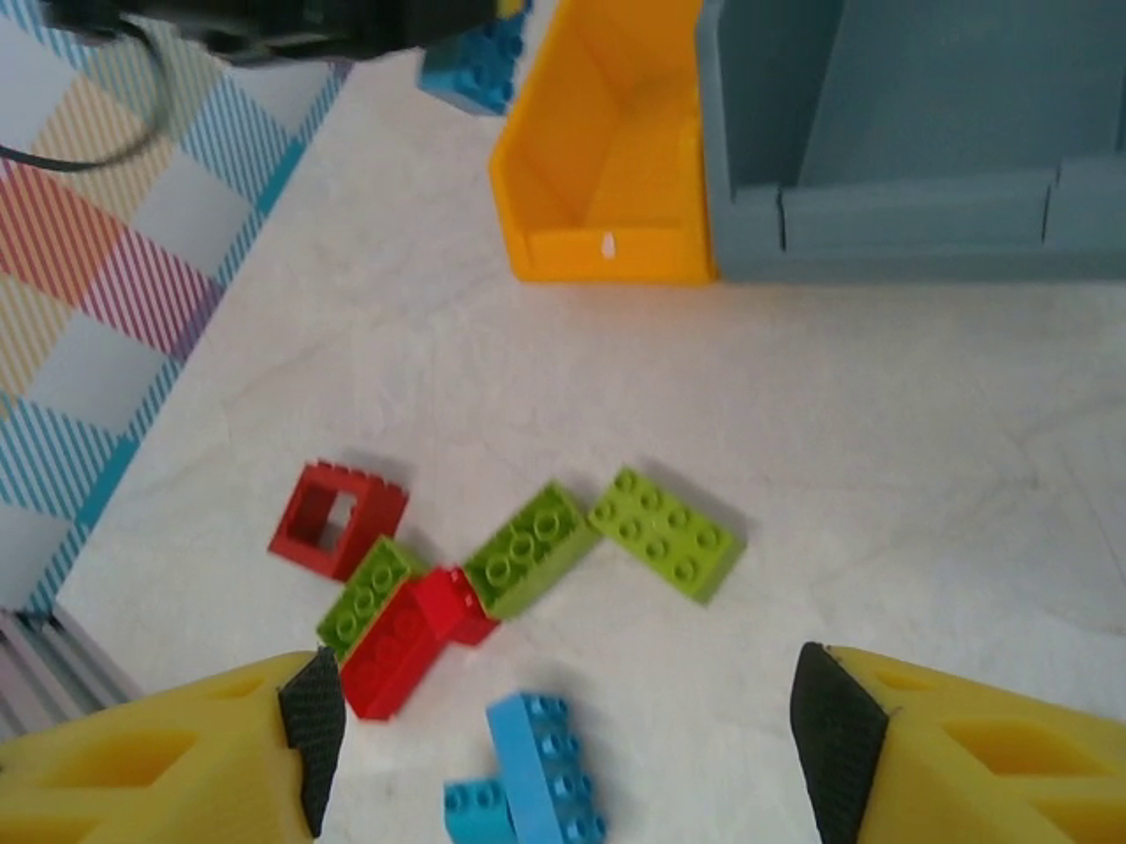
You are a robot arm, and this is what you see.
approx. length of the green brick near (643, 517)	6.5cm
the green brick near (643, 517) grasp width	3.0cm
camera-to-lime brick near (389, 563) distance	37.2cm
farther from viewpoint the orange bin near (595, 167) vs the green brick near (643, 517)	the orange bin
